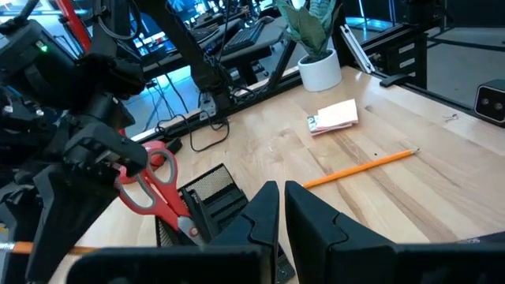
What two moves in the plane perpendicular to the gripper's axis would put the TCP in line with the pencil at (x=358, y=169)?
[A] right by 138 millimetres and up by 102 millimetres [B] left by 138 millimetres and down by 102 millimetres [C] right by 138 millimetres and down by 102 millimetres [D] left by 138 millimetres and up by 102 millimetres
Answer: [C] right by 138 millimetres and down by 102 millimetres
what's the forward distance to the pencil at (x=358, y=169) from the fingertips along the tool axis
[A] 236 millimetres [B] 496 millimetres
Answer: [A] 236 millimetres
